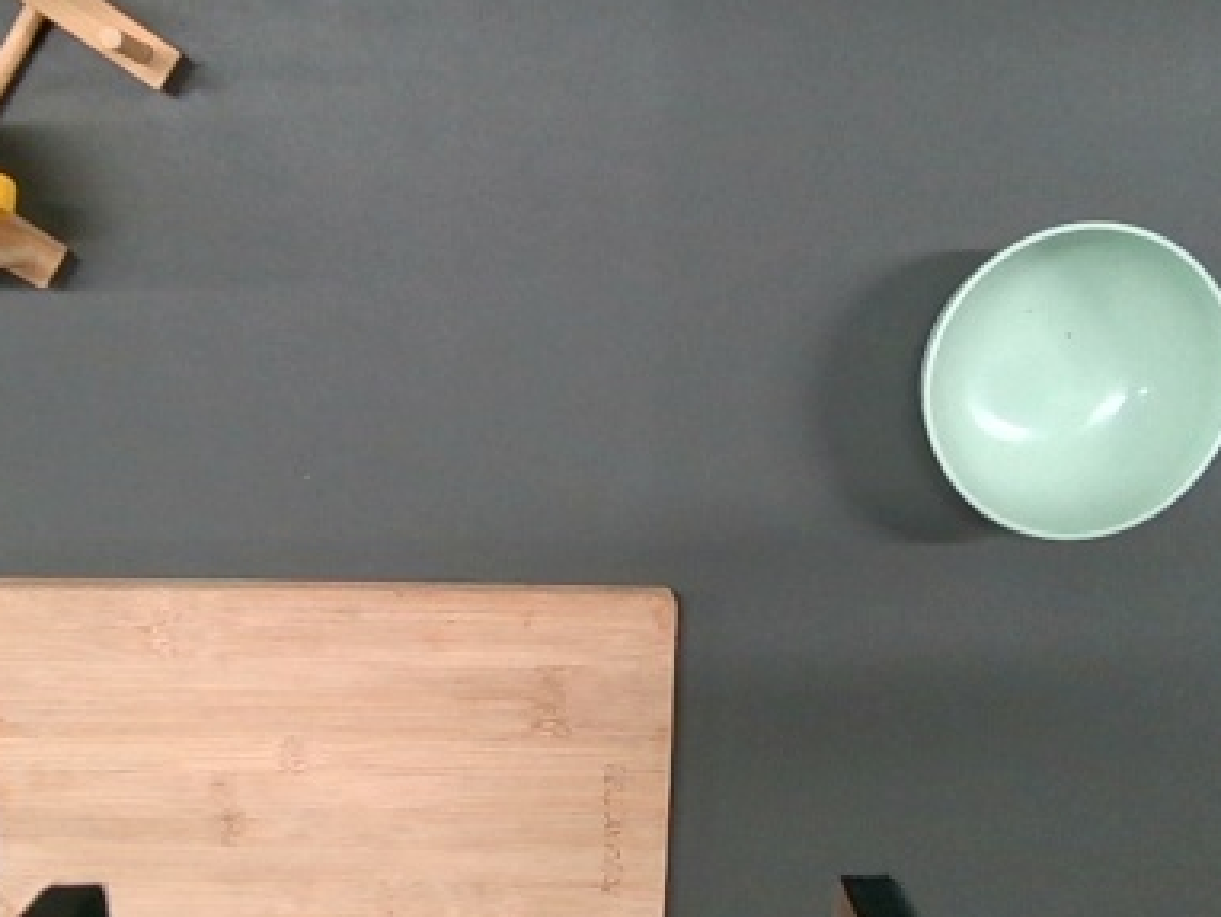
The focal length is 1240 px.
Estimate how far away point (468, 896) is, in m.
0.61
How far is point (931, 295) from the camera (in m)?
0.56
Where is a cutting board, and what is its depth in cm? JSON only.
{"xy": [365, 813], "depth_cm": 59.8}
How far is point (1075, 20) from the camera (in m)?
0.54
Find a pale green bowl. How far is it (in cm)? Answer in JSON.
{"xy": [1081, 365], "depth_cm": 56.0}
